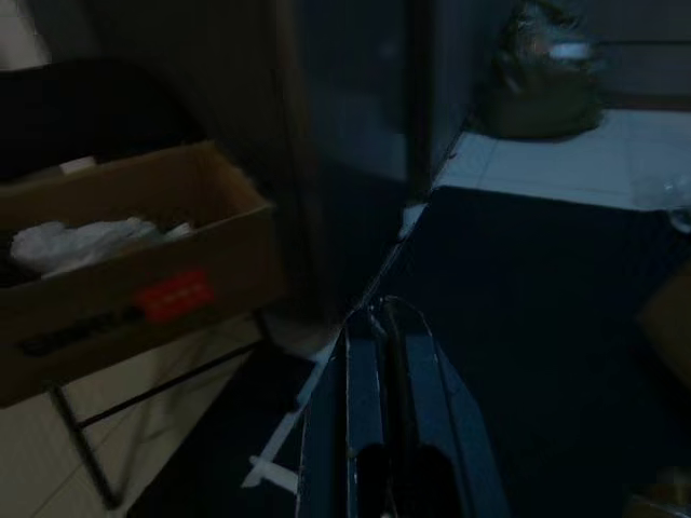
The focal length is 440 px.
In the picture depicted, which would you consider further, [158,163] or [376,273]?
[376,273]

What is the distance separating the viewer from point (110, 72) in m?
0.877

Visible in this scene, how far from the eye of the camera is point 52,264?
718 millimetres

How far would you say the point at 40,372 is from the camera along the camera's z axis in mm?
615

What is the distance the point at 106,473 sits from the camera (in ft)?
3.145

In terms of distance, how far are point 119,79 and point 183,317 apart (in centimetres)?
53.5

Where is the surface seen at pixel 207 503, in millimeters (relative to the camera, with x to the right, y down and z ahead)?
(-278, 505, 880)

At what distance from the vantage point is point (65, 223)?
0.815 meters

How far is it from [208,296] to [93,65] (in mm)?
555

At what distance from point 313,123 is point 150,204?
0.362m

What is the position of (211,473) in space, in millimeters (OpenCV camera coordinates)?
(-286, 468, 929)

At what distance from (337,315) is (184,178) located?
545mm

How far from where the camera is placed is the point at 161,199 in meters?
0.874

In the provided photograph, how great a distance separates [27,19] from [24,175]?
1.002ft

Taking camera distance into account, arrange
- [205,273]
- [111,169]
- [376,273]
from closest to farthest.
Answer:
[205,273] → [111,169] → [376,273]

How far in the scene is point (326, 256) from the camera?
1.059m

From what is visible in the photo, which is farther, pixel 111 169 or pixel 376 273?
pixel 376 273

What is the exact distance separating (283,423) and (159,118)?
2.371 ft

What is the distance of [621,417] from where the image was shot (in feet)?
3.051

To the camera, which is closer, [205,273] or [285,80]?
[205,273]

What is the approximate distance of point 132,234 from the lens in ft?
2.456

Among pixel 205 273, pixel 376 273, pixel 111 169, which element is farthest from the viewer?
pixel 376 273

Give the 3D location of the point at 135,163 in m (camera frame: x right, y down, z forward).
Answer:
(-0.397, -0.170, 0.825)
